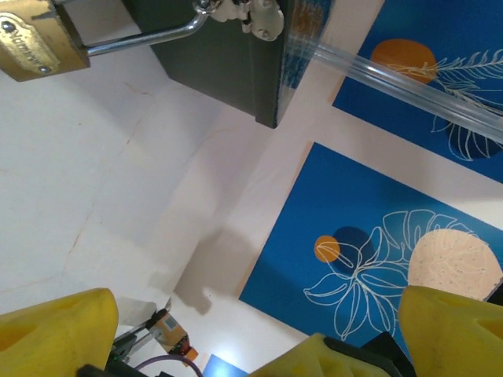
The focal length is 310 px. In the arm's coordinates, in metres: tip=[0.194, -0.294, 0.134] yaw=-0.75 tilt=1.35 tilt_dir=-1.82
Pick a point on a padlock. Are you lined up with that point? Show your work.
Padlock: at (31, 44)
Spot straight below the gripper: left of the picture
Offset right in the picture ≈ 0.042 m
Offset up in the picture ≈ 0.005 m
Picture right, in the arm's axes = (cos(yaw), sin(yaw)) = (cos(-0.75), sin(-0.75)) = (0.732, -0.682)
Picture up, in the arm's axes = (-sin(yaw), cos(yaw)) = (0.682, 0.732)
Move = offset right × picture right + offset up × picture up = 0.042 × (0.732, -0.682) + 0.005 × (0.682, 0.732) = (0.034, -0.025) m
Target = tip + move = (0.194, -0.294) + (0.034, -0.025) = (0.228, -0.319) m
Distance to move = √(0.034² + (-0.025)²) = 0.042 m
Lined up (within 0.02 m)? 0.042 ≥ 0.02, so no
